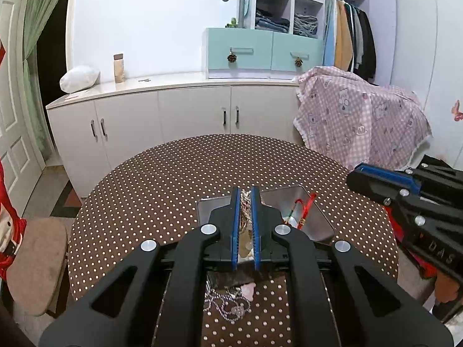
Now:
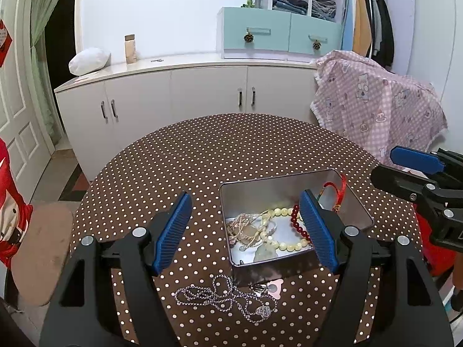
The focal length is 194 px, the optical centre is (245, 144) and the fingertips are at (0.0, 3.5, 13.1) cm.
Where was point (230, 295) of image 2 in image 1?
[209, 296]
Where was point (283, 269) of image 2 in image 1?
[255, 274]
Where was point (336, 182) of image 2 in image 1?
[303, 198]
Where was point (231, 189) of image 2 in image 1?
[206, 205]
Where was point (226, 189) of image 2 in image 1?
[202, 205]
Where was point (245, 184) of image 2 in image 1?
[219, 200]
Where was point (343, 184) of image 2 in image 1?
[310, 200]
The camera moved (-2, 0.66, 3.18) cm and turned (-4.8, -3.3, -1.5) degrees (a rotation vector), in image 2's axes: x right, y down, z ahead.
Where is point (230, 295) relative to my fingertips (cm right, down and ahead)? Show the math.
Match in image 1: (209, 296)
Lens distortion: too large to triangulate
Estimated depth ≈ 14.6 cm
Right of the camera ≈ -1.5 cm
Down from the camera ≈ 14.7 cm
From the fingertips = (right, down, depth) - fingertips = (-1.5, 14.7, 14.6) - (0.0, 3.5, 13.1) = (-1.5, 11.2, 1.5) cm
Would closing now pinch that exact spot? no
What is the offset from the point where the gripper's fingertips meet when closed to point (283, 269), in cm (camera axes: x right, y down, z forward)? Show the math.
Match in image 1: (255, 274)
Lens distortion: too large to triangulate
Estimated depth ≈ 14.2 cm
Right of the camera ≈ 3.3 cm
Down from the camera ≈ 11.0 cm
From the fingertips = (right, down, depth) - fingertips = (3.3, 11.0, 14.2) - (0.0, 3.5, 13.1) = (3.3, 7.5, 1.1) cm
Would closing now pinch that exact spot? no
